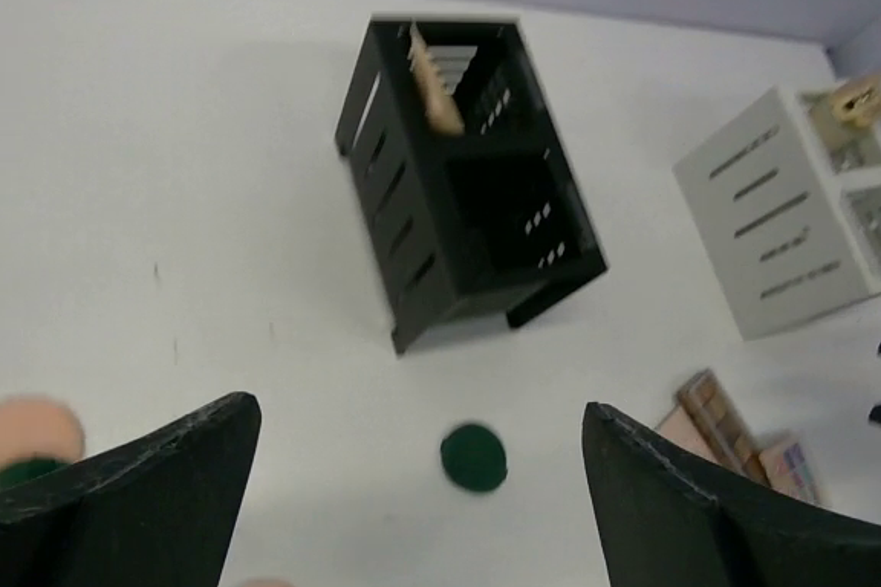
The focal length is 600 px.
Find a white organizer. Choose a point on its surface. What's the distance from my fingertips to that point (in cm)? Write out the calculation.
Where the fingertips would meet: pixel (415, 413), depth ≈ 14.9 cm
White organizer: pixel (800, 211), depth ≈ 49.5 cm
Forward = object depth - fingertip depth = 49.5 - 14.9 = 34.6 cm
Right of the fingertips ≈ 30.5 cm
Down from the fingertips ≈ -12.9 cm
Distance = sqrt(forward^2 + right^2 + down^2) = sqrt(34.6^2 + 30.5^2 + (-12.9)^2) = 47.9 cm
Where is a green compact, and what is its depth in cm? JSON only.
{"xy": [473, 457], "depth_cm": 44.4}
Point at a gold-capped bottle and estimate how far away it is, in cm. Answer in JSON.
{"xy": [864, 97], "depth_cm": 47.4}
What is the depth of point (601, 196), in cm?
56.4
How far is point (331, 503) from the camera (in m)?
0.406
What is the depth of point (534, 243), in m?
0.416
